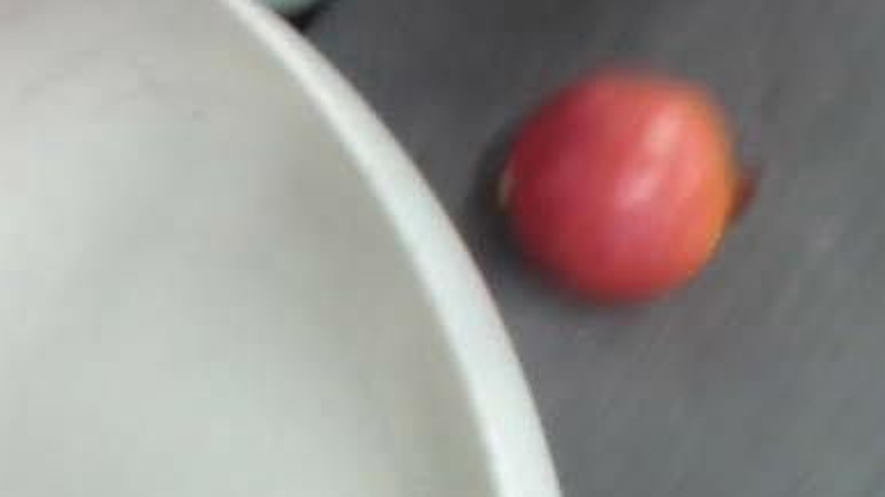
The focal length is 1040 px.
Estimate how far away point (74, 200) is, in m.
0.184
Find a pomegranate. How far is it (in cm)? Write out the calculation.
Location: (620, 182)
Endpoints: (544, 101), (703, 260)
Apparent size = sqrt((703 - 544)^2 + (260 - 101)^2) = 225 px
Real size: about 7.9 cm
Depth = focal length * real size / apparent size = 1040 * 7.9 / 225 = 36.5 cm
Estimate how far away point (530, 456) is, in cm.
10.4
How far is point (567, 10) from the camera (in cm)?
43.1
